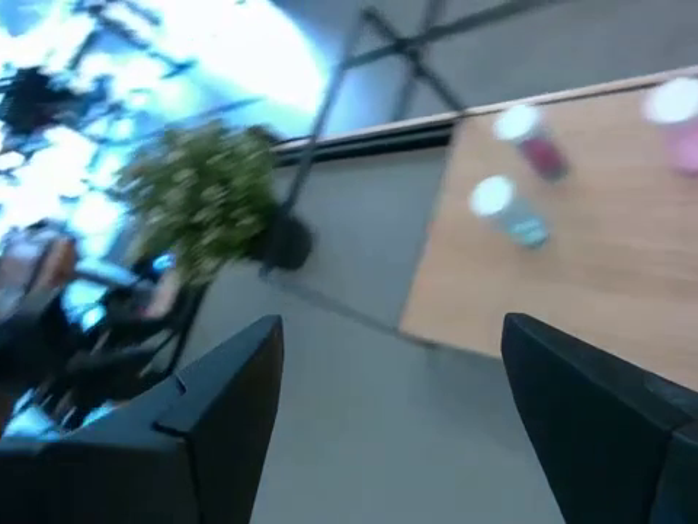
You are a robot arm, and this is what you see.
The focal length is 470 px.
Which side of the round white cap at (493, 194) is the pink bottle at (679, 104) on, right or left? right
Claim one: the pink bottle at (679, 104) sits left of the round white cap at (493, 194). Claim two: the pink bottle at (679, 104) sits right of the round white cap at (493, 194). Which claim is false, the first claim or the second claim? the first claim
